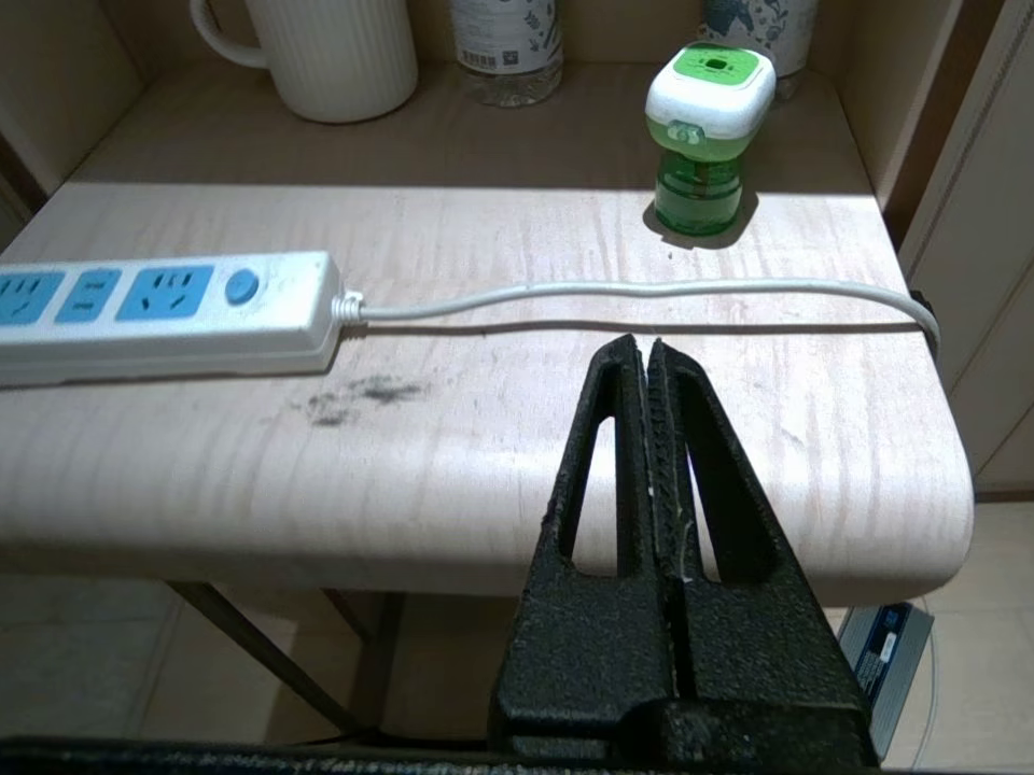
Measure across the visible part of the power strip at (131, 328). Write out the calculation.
True size ≈ 5.8 cm
Edges: (129, 260), (134, 378)
Apparent size = √((134 - 129)² + (378 - 260)²) = 118 px
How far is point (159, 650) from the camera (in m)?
0.93
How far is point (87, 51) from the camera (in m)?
0.45
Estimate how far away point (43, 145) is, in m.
0.41
